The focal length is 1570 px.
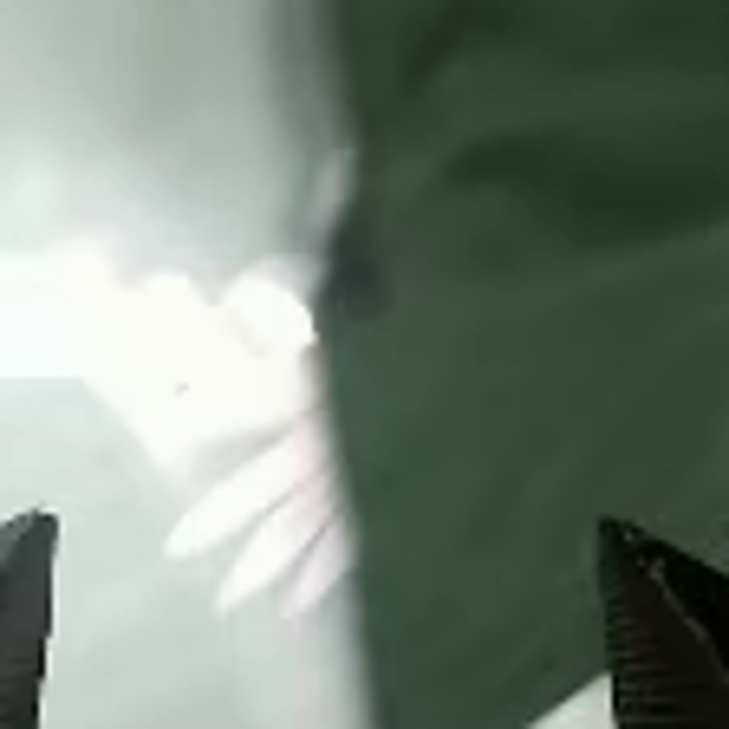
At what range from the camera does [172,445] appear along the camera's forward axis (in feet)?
0.777

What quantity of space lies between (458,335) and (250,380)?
1.70 inches

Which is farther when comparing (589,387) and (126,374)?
(589,387)

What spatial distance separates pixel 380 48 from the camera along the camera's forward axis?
21.1 cm

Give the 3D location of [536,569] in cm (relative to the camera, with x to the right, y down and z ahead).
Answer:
(3.7, 4.4, 33.9)

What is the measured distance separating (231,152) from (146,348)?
3.2cm

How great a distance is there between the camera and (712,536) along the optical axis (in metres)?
0.385

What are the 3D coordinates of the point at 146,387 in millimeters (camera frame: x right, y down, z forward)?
(-31, 3, 225)

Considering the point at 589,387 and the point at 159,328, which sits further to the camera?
the point at 589,387

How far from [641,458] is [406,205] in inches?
4.81

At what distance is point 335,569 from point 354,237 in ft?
0.261

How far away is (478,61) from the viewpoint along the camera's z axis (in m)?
0.224

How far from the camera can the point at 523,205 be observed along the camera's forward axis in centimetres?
25.3

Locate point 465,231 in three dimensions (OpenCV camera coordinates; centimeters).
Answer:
(1.6, -2.1, 24.7)

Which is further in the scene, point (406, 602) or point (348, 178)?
point (406, 602)

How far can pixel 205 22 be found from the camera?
0.623 ft

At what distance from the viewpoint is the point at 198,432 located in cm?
23.9

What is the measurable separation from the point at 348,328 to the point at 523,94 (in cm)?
4.5

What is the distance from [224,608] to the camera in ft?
0.898

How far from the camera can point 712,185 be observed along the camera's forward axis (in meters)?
0.283

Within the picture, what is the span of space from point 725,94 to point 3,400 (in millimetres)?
135
